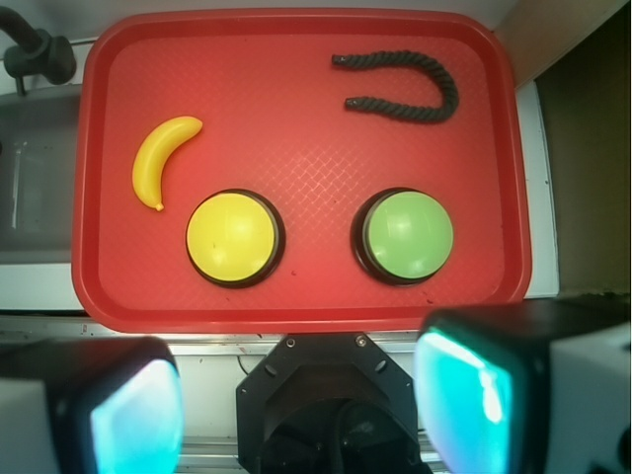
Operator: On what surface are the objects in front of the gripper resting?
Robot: A red plastic tray
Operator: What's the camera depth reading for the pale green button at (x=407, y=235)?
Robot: 26.3 cm
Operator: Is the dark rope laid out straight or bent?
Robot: Bent into a U shape
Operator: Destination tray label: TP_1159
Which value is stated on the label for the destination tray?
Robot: TP_1159
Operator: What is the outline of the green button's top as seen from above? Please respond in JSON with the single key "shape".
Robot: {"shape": "circle"}
